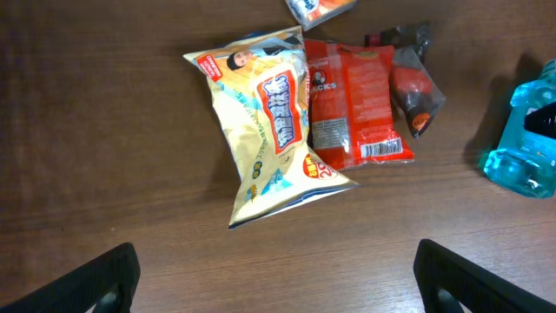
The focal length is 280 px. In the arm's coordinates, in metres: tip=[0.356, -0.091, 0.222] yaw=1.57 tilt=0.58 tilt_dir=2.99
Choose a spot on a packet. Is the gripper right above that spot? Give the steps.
Packet: at (420, 98)
Where the gripper would land: (259, 212)
Error right in the picture ~ 0.186 m
Error up in the picture ~ 0.129 m
Picture right, in the arm's axes = (cos(yaw), sin(yaw)) = (cos(1.57), sin(1.57)) = (0.001, 1.000)
Picture up, in the arm's axes = (-sin(yaw), cos(yaw)) = (-1.000, 0.001)
Move = error right * picture right + error up * picture up = 0.186 * (0.001, 1.000) + 0.129 * (-1.000, 0.001) = (-0.129, 0.186) m
Target = tip + move = (0.356, -0.091) + (-0.129, 0.186) = (0.227, 0.095) m
Length of the move = sqrt((-0.129)**2 + 0.186**2) = 0.226 m
Lined up (within 0.02 m)? 0.226 >= 0.02, so no
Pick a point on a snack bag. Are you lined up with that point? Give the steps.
Snack bag: at (255, 70)
Where the gripper would land: (259, 212)
Error right in the picture ~ -0.006 m
Error up in the picture ~ 0.142 m
Picture right, in the arm's axes = (cos(yaw), sin(yaw)) = (cos(1.57), sin(1.57)) = (0.001, 1.000)
Picture up, in the arm's axes = (-sin(yaw), cos(yaw)) = (-1.000, 0.001)
Move = error right * picture right + error up * picture up = -0.006 * (0.001, 1.000) + 0.142 * (-1.000, 0.001) = (-0.142, -0.006) m
Target = tip + move = (0.356, -0.091) + (-0.142, -0.006) = (0.214, -0.097) m
Length of the move = sqrt((-0.142)**2 + (-0.006)**2) = 0.142 m
Lined up (within 0.02 m)? 0.142 >= 0.02, so no
